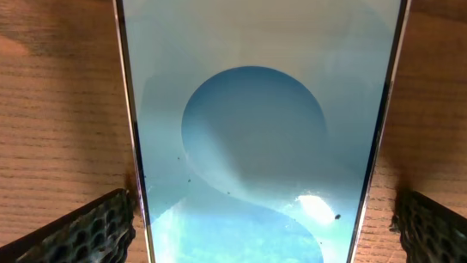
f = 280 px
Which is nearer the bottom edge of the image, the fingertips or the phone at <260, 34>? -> the fingertips
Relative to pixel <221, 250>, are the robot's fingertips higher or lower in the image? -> higher
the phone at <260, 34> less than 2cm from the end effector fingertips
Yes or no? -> no
